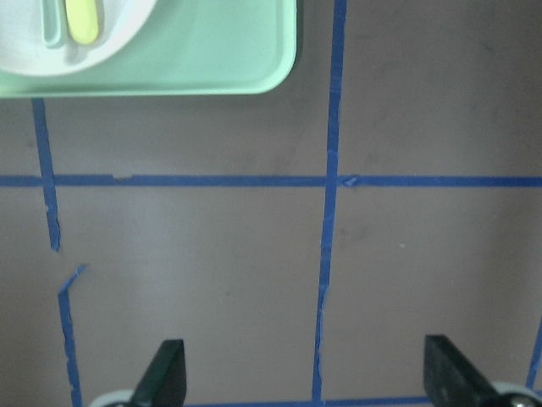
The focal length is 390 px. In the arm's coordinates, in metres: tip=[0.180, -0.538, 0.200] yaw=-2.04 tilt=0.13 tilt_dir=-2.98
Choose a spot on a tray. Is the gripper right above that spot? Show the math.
Tray: pixel (196, 47)
Going straight down, the gripper lands at: (270, 223)
Offset right in the picture ~ -0.057 m
Offset up in the picture ~ 0.150 m
Picture right, in the arm's axes = (cos(yaw), sin(yaw)) = (cos(-2.04), sin(-2.04)) = (-0.452, -0.892)
Picture up, in the arm's axes = (-sin(yaw), cos(yaw)) = (0.892, -0.452)
Move = offset right * picture right + offset up * picture up = -0.057 * (-0.452, -0.892) + 0.150 * (0.892, -0.452) = (0.160, -0.017) m
New position = tip + move = (0.180, -0.538) + (0.160, -0.017) = (0.340, -0.555) m
Distance to move = sqrt(0.160**2 + (-0.017)**2) = 0.161 m
Lined up (within 0.02 m)? 0.161 >= 0.02, so no
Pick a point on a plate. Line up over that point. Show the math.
Plate: pixel (25, 55)
Going straight down, the gripper lands at: (270, 223)
Offset right in the picture ~ -0.186 m
Offset up in the picture ~ 0.143 m
Picture right, in the arm's axes = (cos(yaw), sin(yaw)) = (cos(-2.04), sin(-2.04)) = (-0.452, -0.892)
Picture up, in the arm's axes = (-sin(yaw), cos(yaw)) = (0.892, -0.452)
Move = offset right * picture right + offset up * picture up = -0.186 * (-0.452, -0.892) + 0.143 * (0.892, -0.452) = (0.212, 0.101) m
New position = tip + move = (0.180, -0.538) + (0.212, 0.101) = (0.392, -0.437) m
Distance to move = sqrt(0.212**2 + 0.101**2) = 0.235 m
Lined up to begin with (within 0.02 m)? 0.235 >= 0.02, so no
